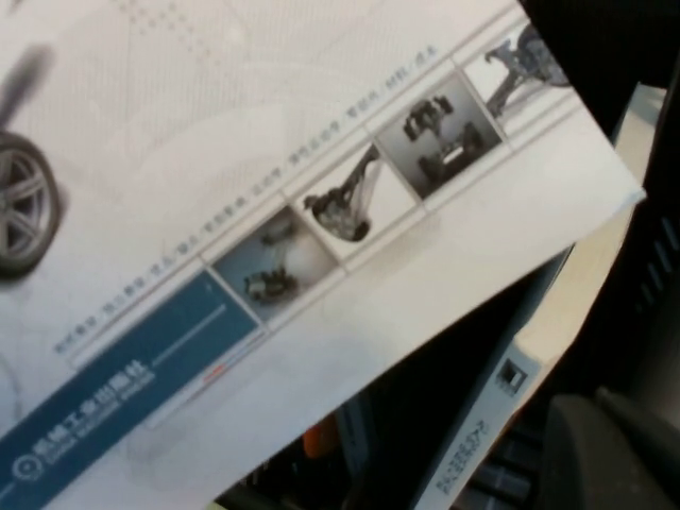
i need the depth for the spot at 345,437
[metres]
0.403
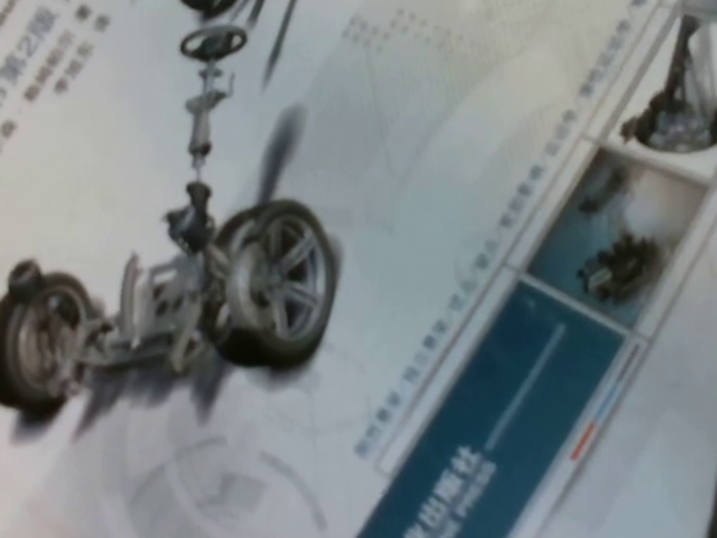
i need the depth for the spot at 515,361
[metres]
0.168
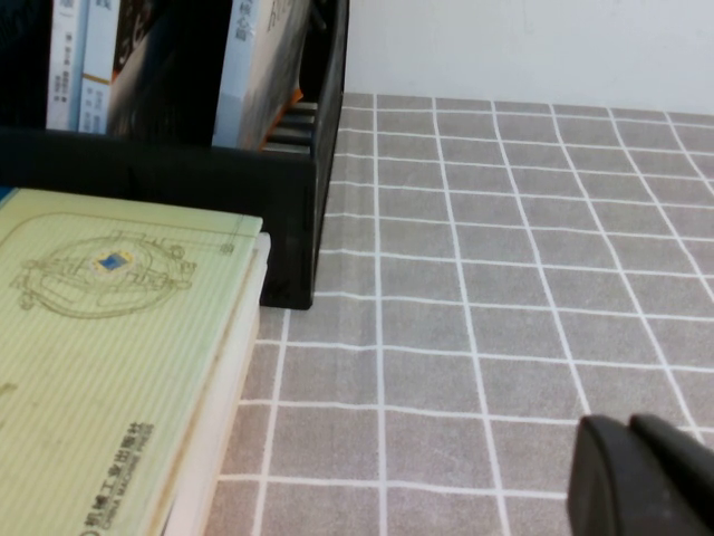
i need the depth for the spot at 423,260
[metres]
0.405
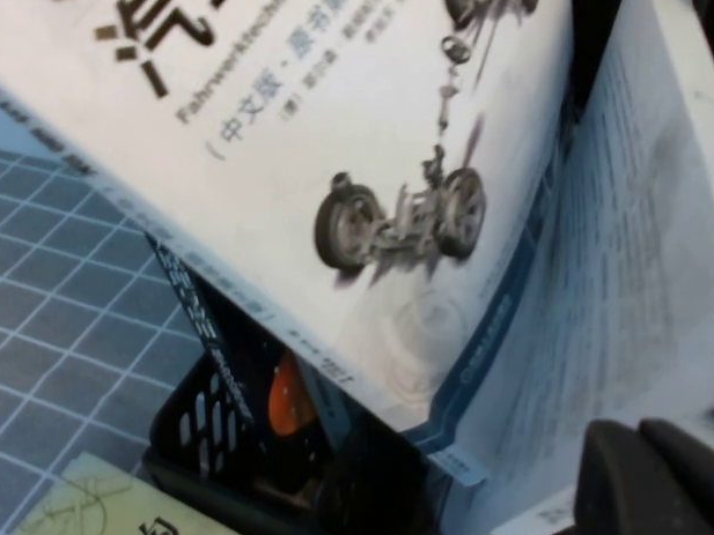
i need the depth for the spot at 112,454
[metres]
0.421
